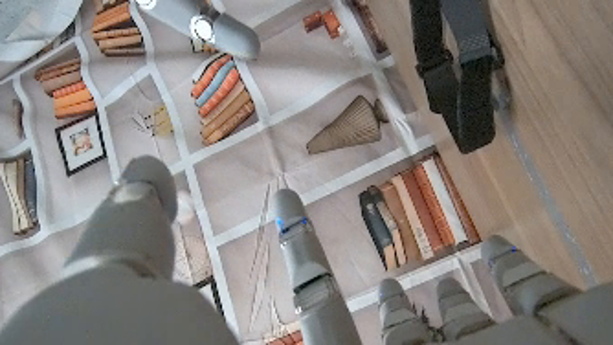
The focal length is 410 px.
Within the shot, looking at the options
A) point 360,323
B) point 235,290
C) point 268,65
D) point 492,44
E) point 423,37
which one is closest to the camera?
point 492,44

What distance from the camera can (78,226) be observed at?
771mm

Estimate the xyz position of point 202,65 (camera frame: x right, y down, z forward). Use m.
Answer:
(-0.185, -0.172, 0.796)

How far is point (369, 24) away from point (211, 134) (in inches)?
12.49

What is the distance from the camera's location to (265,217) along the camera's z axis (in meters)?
0.658

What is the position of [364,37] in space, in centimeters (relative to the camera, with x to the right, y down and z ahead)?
(9.8, -19.9, 71.1)

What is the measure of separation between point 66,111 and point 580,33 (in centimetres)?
91.3

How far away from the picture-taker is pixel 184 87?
79.7 cm

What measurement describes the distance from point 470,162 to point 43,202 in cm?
77.7

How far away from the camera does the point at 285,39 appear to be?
0.760 metres

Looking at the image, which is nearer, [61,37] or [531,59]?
[531,59]

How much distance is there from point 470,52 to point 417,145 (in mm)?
342

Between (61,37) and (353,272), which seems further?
(61,37)

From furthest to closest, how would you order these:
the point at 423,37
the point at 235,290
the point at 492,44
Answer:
the point at 235,290, the point at 423,37, the point at 492,44

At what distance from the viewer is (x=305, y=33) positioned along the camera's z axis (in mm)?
751

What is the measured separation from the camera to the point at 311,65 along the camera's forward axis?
725mm

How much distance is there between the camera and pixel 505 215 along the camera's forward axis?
1.329 feet

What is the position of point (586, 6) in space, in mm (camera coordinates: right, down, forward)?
(126, -67, 188)

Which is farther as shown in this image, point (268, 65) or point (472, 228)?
point (268, 65)

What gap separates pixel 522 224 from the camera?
14.35 inches

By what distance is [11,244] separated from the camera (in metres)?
0.804

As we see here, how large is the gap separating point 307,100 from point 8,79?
0.683 meters

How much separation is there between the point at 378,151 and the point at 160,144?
0.398 meters
